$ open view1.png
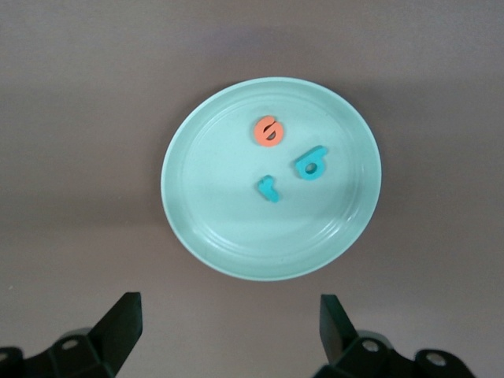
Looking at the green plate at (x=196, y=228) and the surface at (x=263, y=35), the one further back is the green plate at (x=196, y=228).
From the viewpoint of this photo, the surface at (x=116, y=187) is 11.5 inches away.
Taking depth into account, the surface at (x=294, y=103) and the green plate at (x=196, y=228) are 5.9 inches apart.
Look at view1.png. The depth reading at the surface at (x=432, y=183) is 12.1 inches.
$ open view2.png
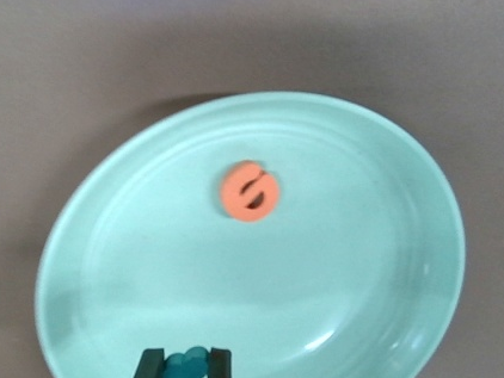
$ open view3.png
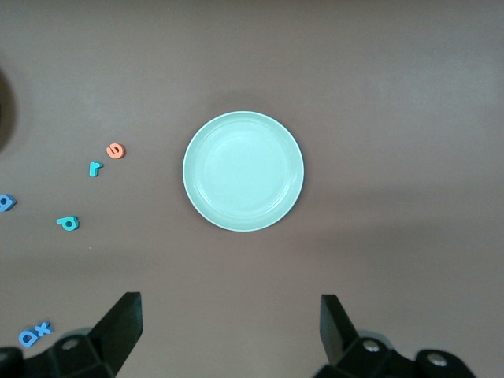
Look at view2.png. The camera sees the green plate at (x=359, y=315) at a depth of 9.8 inches.
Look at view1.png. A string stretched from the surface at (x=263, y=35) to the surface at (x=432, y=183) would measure 8.6 inches.
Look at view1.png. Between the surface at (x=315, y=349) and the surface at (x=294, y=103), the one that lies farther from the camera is the surface at (x=315, y=349).
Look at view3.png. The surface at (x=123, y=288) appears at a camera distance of 22.0 inches.
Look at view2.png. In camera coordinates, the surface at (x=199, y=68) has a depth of 7.6 inches.
